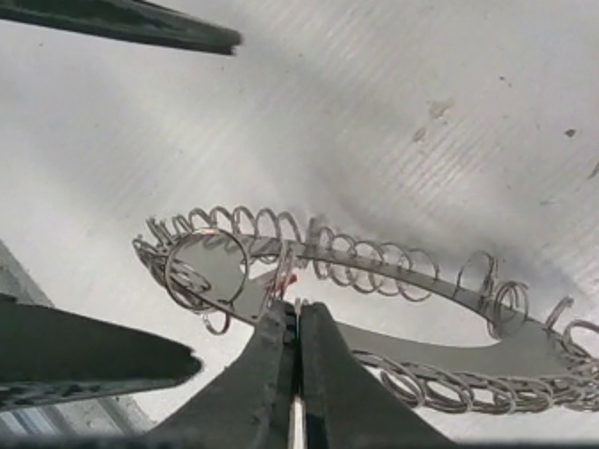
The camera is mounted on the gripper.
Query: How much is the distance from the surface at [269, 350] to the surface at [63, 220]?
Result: ~265 mm
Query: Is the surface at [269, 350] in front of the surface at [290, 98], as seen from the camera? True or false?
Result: true
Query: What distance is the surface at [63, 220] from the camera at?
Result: ~350 mm
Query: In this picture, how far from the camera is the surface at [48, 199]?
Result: ~351 mm
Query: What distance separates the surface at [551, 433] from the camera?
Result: ~284 mm
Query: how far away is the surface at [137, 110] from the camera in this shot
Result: ~333 mm
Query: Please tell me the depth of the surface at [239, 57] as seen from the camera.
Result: ~316 mm
